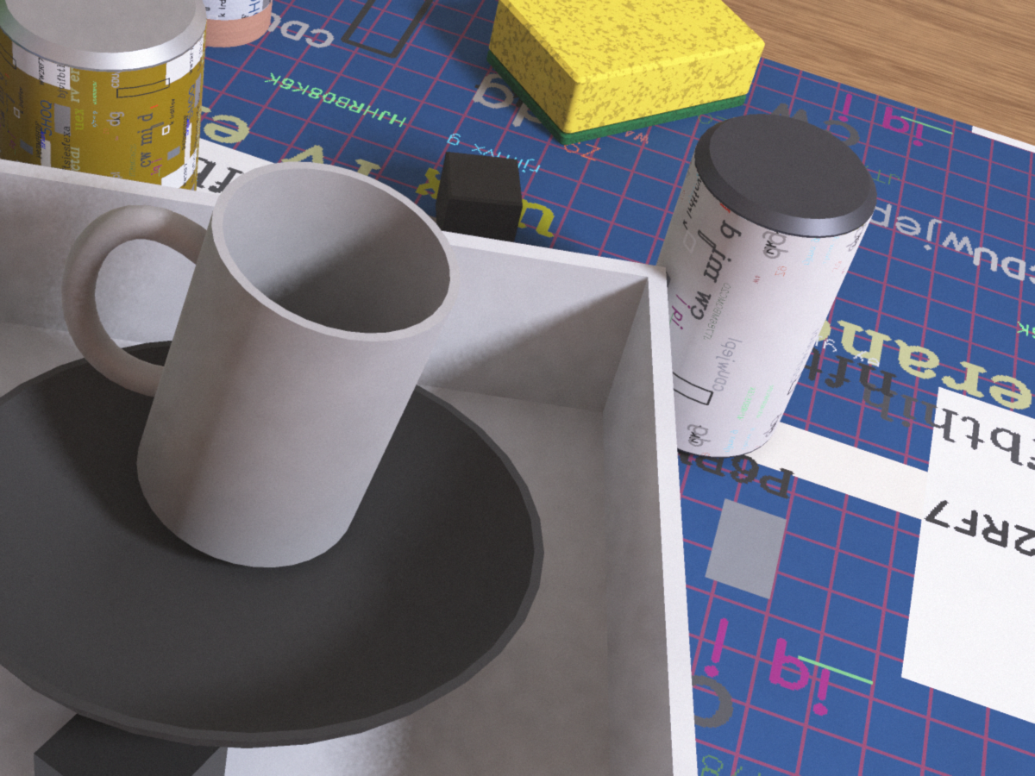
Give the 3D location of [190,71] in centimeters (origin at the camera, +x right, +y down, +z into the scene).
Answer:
(-11.7, -11.4, 57.4)

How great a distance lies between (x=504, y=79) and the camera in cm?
77.2

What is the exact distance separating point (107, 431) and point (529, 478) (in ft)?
0.515

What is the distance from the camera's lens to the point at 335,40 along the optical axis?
771 mm

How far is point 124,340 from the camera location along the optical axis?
0.604 meters

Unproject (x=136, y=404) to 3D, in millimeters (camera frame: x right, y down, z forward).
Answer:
(-126, 6, 531)

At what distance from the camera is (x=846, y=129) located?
80.2 centimetres

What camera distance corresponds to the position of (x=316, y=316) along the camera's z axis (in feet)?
1.682

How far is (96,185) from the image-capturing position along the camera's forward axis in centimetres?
55.3

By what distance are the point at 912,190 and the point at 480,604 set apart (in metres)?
0.391

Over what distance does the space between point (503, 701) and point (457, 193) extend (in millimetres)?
227

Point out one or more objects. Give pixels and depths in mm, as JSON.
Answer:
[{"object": "can", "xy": [755, 272], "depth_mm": 552}, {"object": "block", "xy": [479, 197], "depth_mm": 659}]

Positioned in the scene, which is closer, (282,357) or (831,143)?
(282,357)

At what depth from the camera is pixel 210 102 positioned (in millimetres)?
720

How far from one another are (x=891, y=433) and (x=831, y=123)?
0.698ft

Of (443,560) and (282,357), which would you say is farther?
(443,560)

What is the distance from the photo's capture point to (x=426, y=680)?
0.455 metres

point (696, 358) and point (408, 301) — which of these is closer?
point (408, 301)
